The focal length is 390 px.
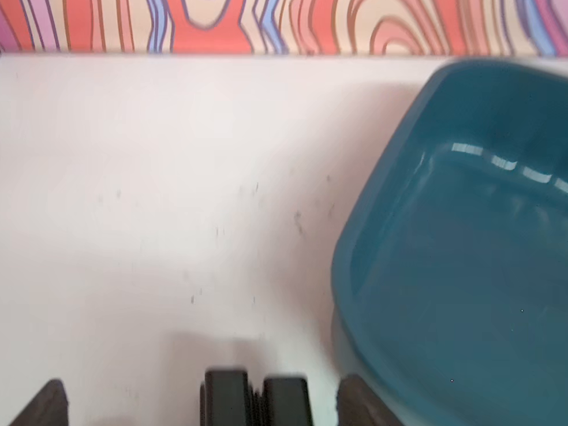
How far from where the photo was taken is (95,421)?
7.38 inches

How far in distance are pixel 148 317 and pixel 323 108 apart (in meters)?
0.234

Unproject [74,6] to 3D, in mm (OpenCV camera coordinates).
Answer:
(-228, -212, 370)

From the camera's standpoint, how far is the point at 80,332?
0.209m

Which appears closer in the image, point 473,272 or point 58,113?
point 473,272

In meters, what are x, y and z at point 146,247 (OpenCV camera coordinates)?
(-0.093, 0.022, 0.248)

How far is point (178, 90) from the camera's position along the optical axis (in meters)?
0.356

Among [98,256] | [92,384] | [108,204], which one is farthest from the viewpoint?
[108,204]

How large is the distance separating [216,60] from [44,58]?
18.7 centimetres

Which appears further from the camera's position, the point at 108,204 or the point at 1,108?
the point at 1,108

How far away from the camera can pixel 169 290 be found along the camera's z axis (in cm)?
23.4

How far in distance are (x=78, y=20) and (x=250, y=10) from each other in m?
0.193

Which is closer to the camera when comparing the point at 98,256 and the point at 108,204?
the point at 98,256

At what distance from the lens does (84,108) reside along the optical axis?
0.324 meters

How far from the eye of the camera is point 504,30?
458 millimetres

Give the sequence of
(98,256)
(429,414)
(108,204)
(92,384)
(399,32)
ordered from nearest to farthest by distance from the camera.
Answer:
1. (429,414)
2. (92,384)
3. (98,256)
4. (108,204)
5. (399,32)

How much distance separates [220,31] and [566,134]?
30.9 cm

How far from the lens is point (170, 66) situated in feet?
1.243

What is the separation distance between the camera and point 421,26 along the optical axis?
44.2 cm

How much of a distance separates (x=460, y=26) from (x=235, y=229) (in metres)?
0.340

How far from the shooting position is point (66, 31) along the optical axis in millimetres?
387

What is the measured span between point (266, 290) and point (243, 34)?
29.2cm

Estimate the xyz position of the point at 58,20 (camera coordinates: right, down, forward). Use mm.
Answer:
(-251, -203, 377)
